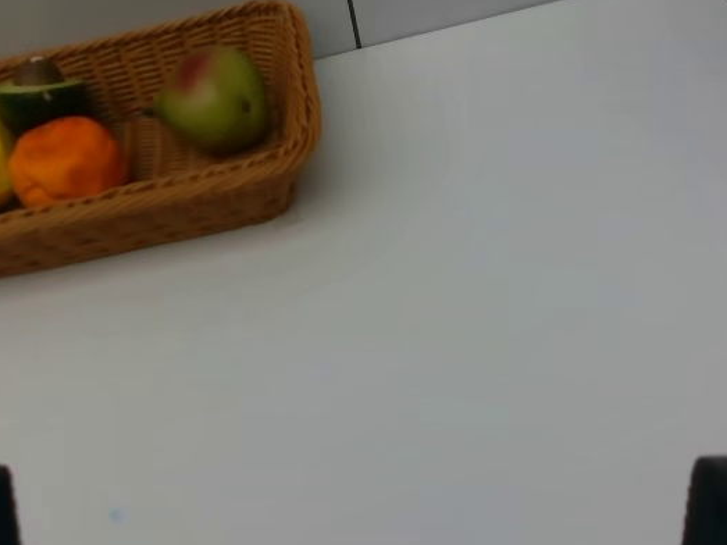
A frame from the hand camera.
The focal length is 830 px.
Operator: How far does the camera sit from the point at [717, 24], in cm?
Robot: 61 cm
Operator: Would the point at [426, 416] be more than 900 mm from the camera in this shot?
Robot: No
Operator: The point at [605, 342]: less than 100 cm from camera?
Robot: Yes
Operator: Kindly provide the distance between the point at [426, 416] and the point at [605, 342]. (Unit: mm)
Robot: 102 mm
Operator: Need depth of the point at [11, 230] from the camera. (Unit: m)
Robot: 0.50 m
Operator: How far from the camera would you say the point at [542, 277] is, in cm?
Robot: 48 cm
